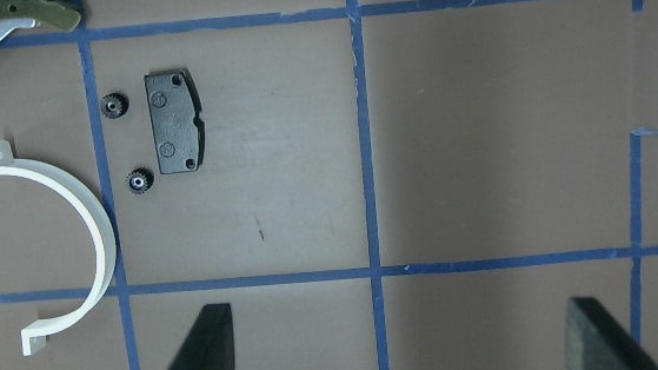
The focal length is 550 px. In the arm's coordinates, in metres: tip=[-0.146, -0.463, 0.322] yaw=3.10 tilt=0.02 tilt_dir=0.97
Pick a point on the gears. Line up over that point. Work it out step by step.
Gears: pixel (113, 106)
Where the gripper would land: (374, 131)
Offset right in the picture ≈ -0.230 m
Offset up in the picture ≈ 0.026 m
Picture right, in the arm's axes = (cos(yaw), sin(yaw)) = (cos(3.10), sin(3.10)) = (-0.999, 0.042)
Picture up, in the arm's axes = (-sin(yaw), cos(yaw)) = (-0.042, -0.999)
Move = offset right * picture right + offset up * picture up = -0.230 * (-0.999, 0.042) + 0.026 * (-0.042, -0.999) = (0.229, -0.036) m
Target = tip + move = (-0.146, -0.463) + (0.229, -0.036) = (0.083, -0.499) m
Distance to move = sqrt(0.229^2 + (-0.036)^2) = 0.232 m
Lined up already (within 0.02 m)? 0.232 >= 0.02, so no
